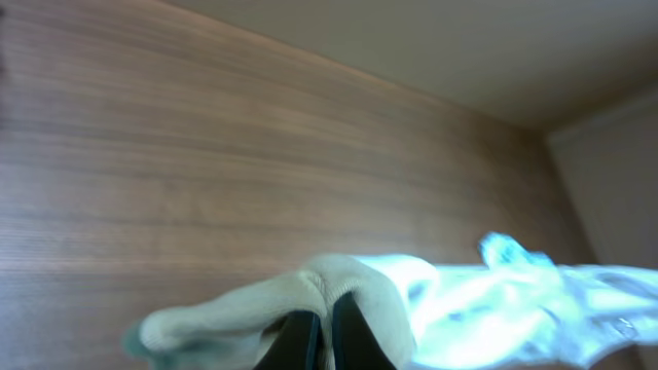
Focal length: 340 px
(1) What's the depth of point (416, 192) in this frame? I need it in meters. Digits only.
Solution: 0.57
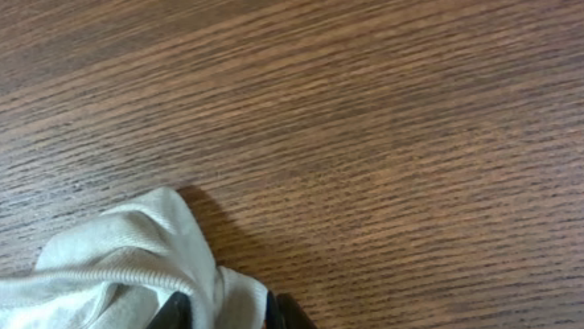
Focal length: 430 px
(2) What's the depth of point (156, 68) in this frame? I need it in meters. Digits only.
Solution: 0.13
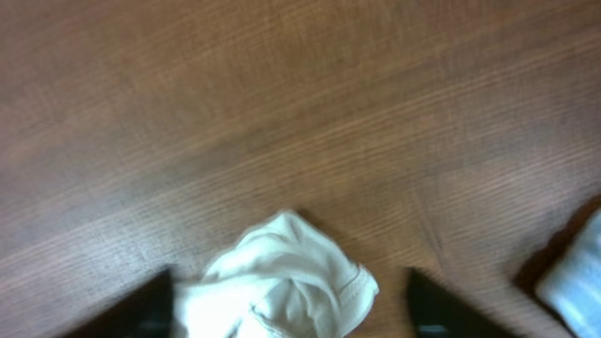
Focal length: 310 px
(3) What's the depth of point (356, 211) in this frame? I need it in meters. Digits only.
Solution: 0.15
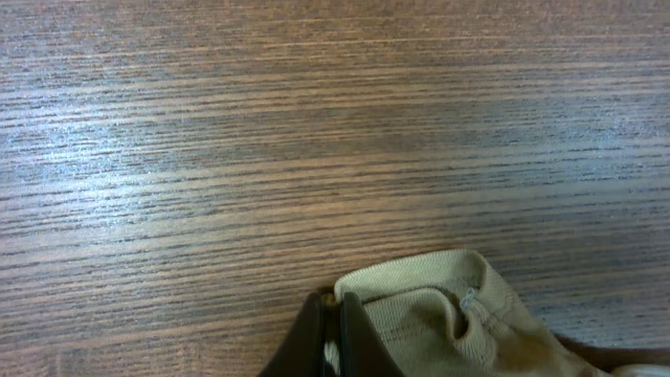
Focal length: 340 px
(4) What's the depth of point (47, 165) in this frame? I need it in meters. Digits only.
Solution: 0.09
